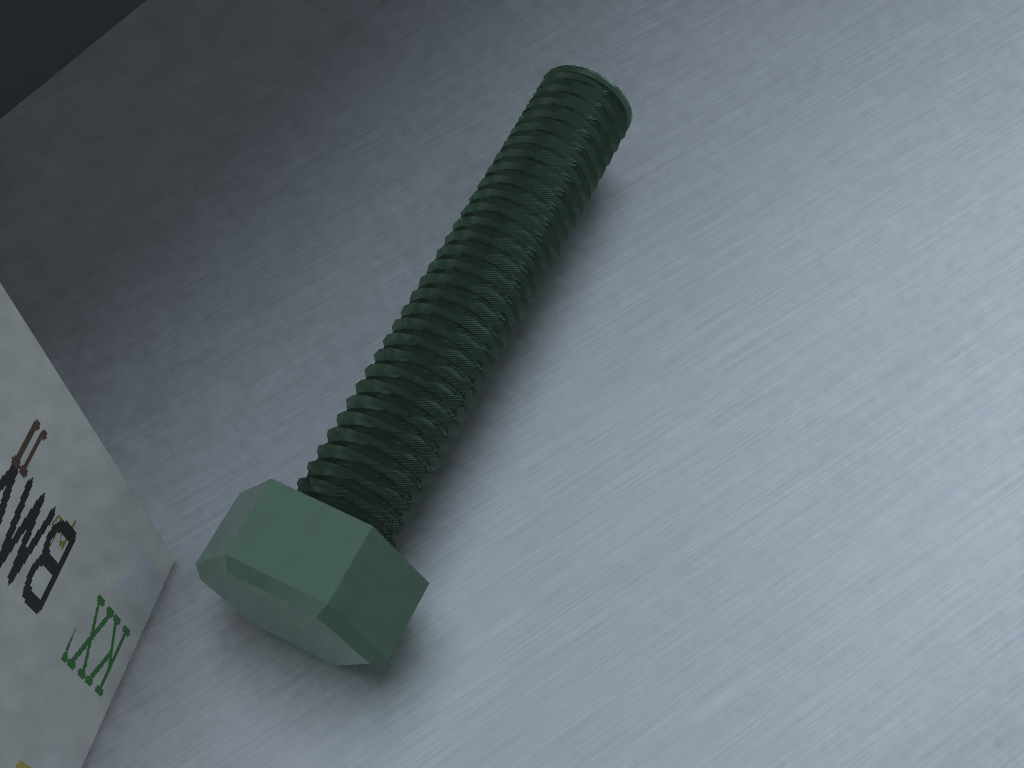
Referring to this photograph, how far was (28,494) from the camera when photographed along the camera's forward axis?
17.9cm

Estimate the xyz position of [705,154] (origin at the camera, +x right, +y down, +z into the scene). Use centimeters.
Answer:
(4.0, -4.7, 28.2)

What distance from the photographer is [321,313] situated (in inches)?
10.41

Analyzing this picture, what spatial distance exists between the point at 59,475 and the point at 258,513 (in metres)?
0.035

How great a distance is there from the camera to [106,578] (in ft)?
0.698

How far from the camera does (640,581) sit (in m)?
0.240

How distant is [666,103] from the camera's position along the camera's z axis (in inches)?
11.32

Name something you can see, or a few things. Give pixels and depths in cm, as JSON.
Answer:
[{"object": "bolt", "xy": [416, 394], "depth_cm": 23.0}]

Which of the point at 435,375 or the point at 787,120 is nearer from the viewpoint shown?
the point at 435,375

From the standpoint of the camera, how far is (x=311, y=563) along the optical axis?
0.208m

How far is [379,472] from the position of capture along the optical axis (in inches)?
8.83

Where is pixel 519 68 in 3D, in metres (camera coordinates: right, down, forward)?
(0.002, -0.067, 0.292)

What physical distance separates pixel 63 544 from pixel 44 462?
0.059 feet

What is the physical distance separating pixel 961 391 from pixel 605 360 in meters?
0.067

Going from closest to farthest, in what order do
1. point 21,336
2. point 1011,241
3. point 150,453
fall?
point 21,336
point 150,453
point 1011,241

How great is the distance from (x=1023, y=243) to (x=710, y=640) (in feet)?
0.345

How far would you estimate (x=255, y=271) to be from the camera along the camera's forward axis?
0.881ft

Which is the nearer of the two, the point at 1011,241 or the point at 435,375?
the point at 435,375
